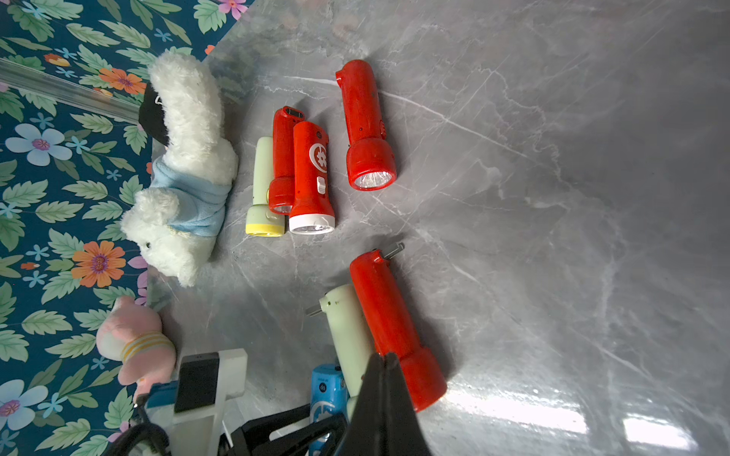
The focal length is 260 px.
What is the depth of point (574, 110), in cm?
17.7
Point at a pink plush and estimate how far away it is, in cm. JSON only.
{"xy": [133, 342], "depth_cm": 46.3}
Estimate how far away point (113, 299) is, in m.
0.612
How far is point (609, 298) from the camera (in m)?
0.159
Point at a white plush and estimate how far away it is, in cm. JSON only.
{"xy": [201, 155], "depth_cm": 35.4}
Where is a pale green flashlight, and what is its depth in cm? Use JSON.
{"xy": [264, 224], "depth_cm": 31.3}
